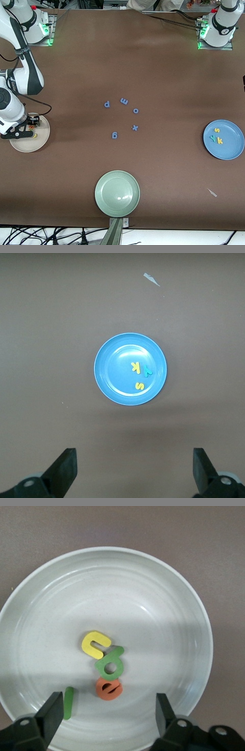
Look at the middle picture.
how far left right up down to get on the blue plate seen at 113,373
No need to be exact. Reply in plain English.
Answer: Just 9 cm left and 4 cm up.
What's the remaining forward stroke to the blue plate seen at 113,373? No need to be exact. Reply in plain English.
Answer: Roughly 39 cm.
